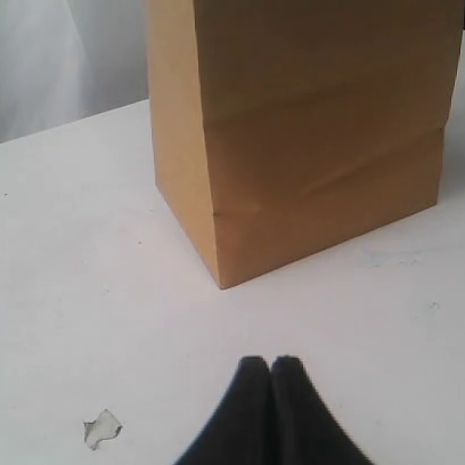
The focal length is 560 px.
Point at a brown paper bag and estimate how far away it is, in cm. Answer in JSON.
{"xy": [300, 111], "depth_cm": 34.9}
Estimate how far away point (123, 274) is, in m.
0.453
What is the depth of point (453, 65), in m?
0.422
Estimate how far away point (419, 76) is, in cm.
40.3
